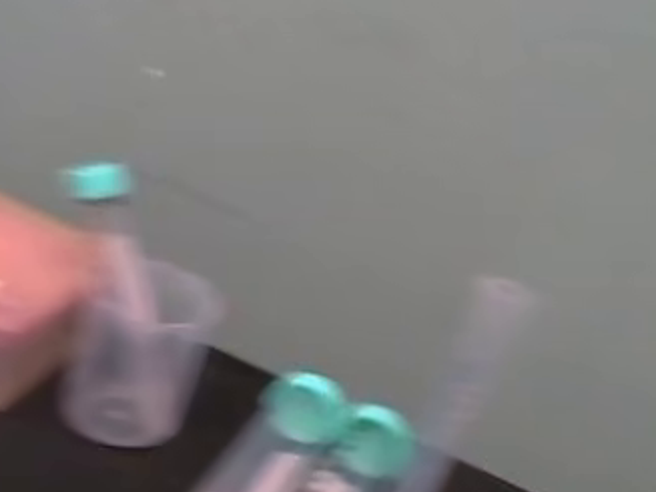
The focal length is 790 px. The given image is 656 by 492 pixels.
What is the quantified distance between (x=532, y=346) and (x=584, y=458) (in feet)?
0.37

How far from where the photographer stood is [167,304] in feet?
1.09

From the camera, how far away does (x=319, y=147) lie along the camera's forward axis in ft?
2.19

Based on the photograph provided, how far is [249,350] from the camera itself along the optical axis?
0.74 meters

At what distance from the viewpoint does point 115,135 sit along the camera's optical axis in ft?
2.37

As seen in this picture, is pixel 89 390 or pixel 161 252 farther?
pixel 161 252

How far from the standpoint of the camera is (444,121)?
0.63 metres

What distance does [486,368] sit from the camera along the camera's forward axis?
67.8 cm

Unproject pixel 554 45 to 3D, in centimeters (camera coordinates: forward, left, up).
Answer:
(59.3, -16.5, 14.6)

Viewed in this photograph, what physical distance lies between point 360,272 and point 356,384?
4.30 inches

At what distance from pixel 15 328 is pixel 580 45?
0.45 metres

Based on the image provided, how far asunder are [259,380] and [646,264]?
34.9 centimetres

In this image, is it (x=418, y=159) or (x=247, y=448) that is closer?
(x=247, y=448)

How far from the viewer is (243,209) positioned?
2.308 ft

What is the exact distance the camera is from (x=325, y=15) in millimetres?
635

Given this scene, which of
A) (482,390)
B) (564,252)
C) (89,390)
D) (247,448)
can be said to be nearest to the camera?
(89,390)

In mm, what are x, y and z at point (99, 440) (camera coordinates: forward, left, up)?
(333, 99, -84)

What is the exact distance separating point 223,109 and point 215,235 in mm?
114

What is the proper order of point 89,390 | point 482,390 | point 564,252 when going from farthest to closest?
point 482,390 > point 564,252 > point 89,390

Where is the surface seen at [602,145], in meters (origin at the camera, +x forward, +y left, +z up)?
(0.602, -0.205, 0.074)

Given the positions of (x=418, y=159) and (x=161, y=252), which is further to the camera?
(x=161, y=252)

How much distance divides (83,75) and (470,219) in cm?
36.7

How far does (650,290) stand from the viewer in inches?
24.42
